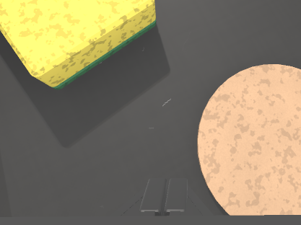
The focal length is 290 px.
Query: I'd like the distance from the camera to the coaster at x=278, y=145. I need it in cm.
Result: 15.7
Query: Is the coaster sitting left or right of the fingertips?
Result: right
